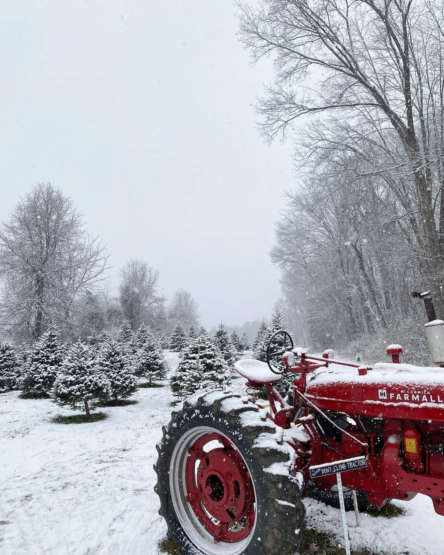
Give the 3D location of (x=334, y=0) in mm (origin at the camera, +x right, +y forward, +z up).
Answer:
(3614, 11328, 8899)

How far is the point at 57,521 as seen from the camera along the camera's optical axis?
3.50 meters

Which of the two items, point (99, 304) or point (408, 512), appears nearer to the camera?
point (408, 512)

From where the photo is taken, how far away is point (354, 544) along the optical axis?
2.81m

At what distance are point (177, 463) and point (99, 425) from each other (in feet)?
20.2

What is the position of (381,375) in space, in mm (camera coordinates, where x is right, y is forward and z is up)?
(1159, 2564, -713)

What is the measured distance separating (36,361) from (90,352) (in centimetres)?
488

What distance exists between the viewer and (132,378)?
11.0m

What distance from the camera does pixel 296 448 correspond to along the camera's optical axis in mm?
2994

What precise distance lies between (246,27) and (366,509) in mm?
13966

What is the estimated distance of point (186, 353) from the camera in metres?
10.4

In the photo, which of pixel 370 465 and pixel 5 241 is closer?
pixel 370 465

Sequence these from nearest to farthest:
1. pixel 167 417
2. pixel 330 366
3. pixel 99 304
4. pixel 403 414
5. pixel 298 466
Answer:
pixel 403 414
pixel 298 466
pixel 330 366
pixel 167 417
pixel 99 304

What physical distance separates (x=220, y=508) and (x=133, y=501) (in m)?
1.67

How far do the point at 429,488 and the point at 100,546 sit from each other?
2.63 metres

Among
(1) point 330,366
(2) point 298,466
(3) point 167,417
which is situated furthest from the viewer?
(3) point 167,417

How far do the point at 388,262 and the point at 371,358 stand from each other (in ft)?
14.7

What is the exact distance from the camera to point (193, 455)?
2938mm

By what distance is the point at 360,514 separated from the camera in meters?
3.20

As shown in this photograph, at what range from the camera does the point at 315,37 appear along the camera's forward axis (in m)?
11.9

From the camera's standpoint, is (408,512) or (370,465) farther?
(408,512)

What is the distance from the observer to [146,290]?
43.1 meters

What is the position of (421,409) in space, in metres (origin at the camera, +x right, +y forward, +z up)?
(1.27, 2.24, -0.84)
